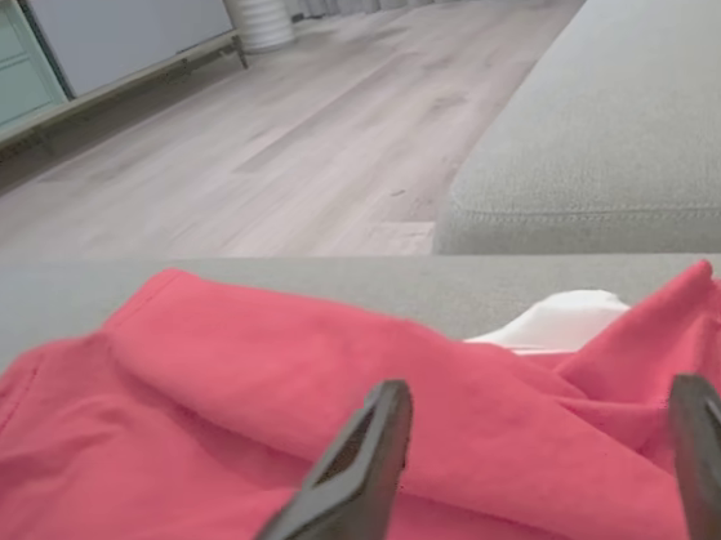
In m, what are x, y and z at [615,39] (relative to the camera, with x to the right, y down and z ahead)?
(0.329, -0.306, 0.811)

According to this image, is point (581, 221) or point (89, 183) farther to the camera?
point (89, 183)

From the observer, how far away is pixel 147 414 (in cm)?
31.0

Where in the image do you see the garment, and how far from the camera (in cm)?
[154,501], 25.9 cm

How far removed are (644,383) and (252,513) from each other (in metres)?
0.149

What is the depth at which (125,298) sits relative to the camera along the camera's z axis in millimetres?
468

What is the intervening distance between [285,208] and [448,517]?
1.419 m

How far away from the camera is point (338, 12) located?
396.5cm

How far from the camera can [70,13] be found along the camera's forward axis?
7.805 feet

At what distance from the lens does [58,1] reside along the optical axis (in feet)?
7.688

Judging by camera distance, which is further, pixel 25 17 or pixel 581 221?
pixel 25 17

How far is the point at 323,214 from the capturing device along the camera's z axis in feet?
4.946

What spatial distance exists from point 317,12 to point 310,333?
4.061 metres

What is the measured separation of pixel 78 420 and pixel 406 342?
0.195 metres

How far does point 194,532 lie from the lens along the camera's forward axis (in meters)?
0.221

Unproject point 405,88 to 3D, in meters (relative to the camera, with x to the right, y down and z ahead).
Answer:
(0.163, -0.618, 2.284)

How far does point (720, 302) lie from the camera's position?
0.792 feet
